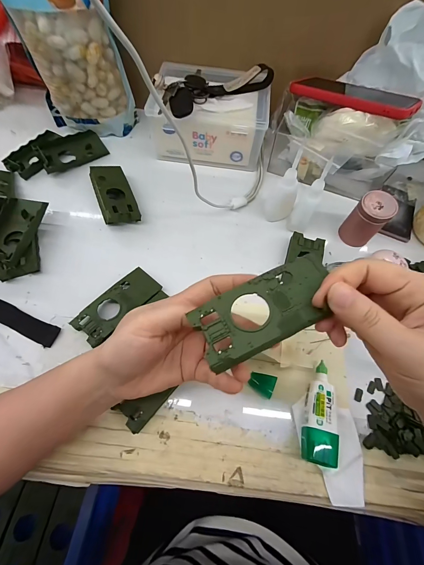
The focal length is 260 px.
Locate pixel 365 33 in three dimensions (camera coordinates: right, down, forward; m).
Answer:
(0.230, -0.373, 0.391)

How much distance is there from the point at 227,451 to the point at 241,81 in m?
0.491

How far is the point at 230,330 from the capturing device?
0.568ft

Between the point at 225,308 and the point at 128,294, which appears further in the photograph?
the point at 128,294

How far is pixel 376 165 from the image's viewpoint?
0.372 meters

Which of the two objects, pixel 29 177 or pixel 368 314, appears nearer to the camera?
pixel 368 314

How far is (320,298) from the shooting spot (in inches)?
6.50

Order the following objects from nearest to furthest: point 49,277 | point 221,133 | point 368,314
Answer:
point 368,314, point 49,277, point 221,133

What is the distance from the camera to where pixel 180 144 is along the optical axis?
0.420m

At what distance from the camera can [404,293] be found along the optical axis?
0.528ft

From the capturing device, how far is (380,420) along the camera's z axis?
11.05 inches

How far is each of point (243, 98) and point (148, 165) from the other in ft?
0.627

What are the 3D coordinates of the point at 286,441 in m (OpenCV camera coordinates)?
(0.078, 0.166, 0.273)

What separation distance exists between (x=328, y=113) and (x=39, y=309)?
46.8cm

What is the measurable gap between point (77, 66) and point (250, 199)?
31.3cm

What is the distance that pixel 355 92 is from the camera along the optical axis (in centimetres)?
43.3

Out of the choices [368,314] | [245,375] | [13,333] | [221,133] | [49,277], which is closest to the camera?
[368,314]

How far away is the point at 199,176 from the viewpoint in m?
0.429

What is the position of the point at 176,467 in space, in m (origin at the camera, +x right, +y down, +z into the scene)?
(-0.035, 0.184, 0.259)

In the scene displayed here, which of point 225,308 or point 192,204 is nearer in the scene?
point 225,308

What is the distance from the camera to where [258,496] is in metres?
0.253

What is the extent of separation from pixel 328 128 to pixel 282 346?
304 mm

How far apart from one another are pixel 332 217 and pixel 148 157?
1.093ft
